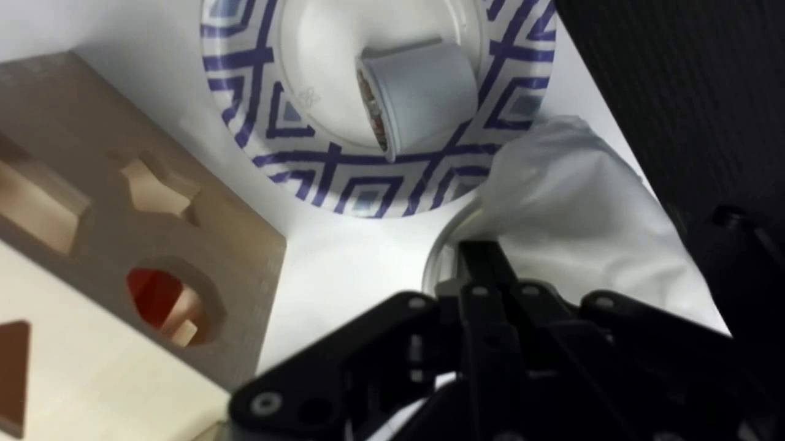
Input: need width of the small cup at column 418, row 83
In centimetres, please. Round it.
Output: roughly 5 cm
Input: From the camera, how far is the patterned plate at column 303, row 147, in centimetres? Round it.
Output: roughly 22 cm
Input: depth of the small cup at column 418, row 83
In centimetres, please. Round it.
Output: roughly 19 cm
